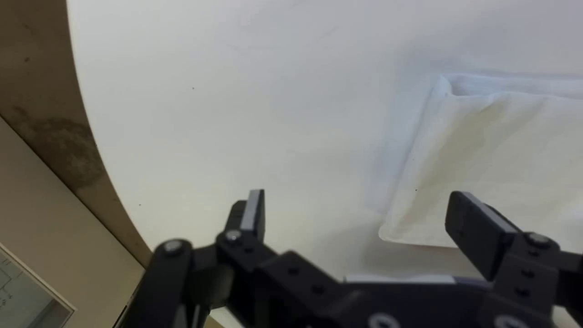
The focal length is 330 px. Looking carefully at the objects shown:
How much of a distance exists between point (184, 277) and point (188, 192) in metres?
0.263

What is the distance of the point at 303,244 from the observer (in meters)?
0.364

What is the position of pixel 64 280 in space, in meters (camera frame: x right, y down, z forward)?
(-0.893, 0.455, 1.310)

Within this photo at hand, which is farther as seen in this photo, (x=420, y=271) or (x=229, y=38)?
(x=420, y=271)

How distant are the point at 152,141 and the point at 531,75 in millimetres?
319

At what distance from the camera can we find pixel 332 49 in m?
0.252

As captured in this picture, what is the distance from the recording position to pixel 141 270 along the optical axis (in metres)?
1.659

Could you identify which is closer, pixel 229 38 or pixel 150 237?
pixel 229 38

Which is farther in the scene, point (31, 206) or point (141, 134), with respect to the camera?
point (31, 206)

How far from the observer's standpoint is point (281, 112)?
284 millimetres

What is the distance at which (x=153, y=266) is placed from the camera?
9.9 cm

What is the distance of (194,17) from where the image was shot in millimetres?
254

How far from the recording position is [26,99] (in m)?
1.240

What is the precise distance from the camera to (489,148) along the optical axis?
27.6cm

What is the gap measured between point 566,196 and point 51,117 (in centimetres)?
152.7

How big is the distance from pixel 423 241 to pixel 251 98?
21.7 cm

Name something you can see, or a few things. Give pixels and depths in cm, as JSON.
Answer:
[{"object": "towel", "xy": [505, 155], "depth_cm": 27.7}]

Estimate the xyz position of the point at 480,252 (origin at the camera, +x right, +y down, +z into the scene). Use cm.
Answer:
(7.6, 3.5, 13.5)
